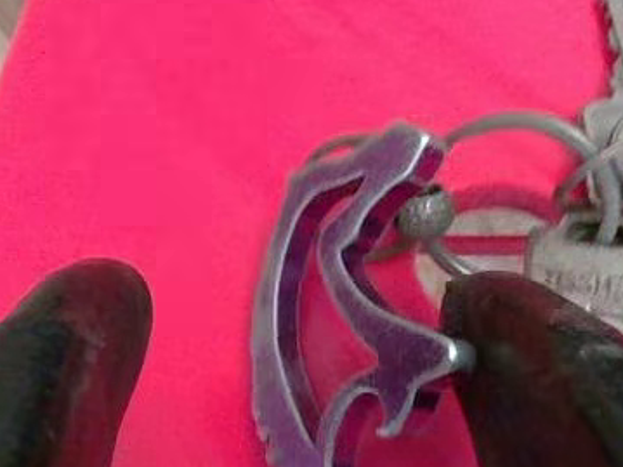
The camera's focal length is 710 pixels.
Is point x=249, y=78 nearer the camera than the point at pixel x=615, y=209 is? -> No
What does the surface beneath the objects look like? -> A bright pink, smooth surface
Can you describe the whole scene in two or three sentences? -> A purple metal clip with a curvy outline lies on a bright pink surface, with metal rings and other grey metal pieces to its right. Two dark gripper fingertips reach in from the lower left and lower right, on either side of the clip.
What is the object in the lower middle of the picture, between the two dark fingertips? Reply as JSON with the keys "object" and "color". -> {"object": "carabiner-like metal clip", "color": "purple"}
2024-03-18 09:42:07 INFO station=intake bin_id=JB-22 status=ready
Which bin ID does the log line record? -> JB-22
